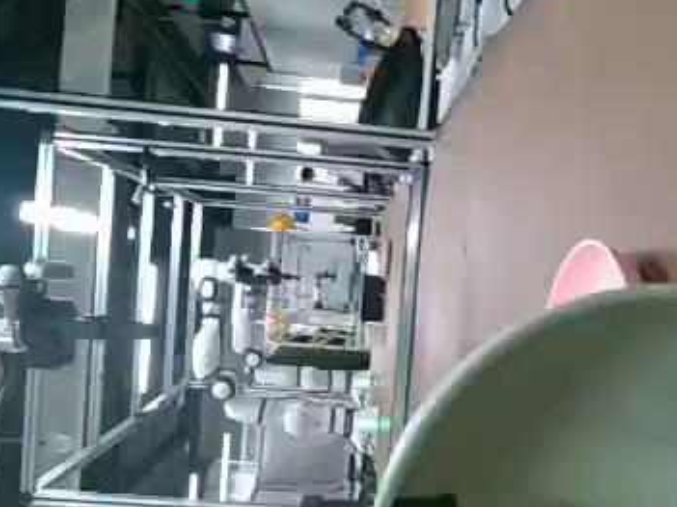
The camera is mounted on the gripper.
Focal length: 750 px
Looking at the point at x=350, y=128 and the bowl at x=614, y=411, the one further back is the point at x=350, y=128.
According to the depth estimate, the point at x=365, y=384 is 13.6 ft from the camera.
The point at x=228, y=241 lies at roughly 15.4 ft from the camera.
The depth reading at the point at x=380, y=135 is 6.2 ft.
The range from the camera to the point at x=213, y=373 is 11.2 ft.
